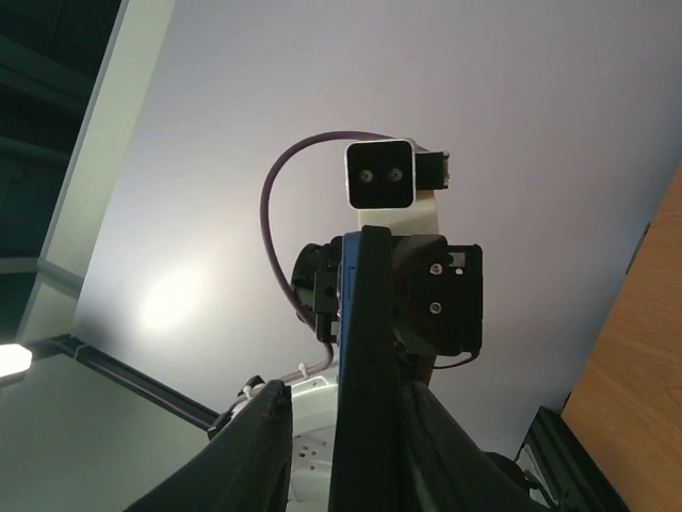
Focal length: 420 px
Would the spot at [261, 286] be farther from the viewpoint than the spot at [443, 449]?
Options: No | Yes
Yes
Depth to the spot at [109, 109], please.
Options: 200 cm | 45 cm | 94 cm
94 cm
Which of the two, the spot at [370, 351] or the spot at [171, 27], is further from the camera?
Options: the spot at [171, 27] | the spot at [370, 351]
the spot at [171, 27]
please estimate depth for the spot at [172, 187]
Options: 375 cm | 227 cm | 137 cm | 83 cm
83 cm
From this vantage point, how far off is the spot at [656, 424]?
Options: 4 cm | 40 cm | 8 cm | 18 cm
40 cm
The spot at [172, 187] to the spot at [109, 109], how far?
Options: 7 cm | 30 cm | 3 cm | 14 cm
30 cm
How far apart, point to point, are the spot at [443, 449] and the spot at [171, 27]?
Options: 96 cm | 17 cm | 55 cm | 31 cm
96 cm
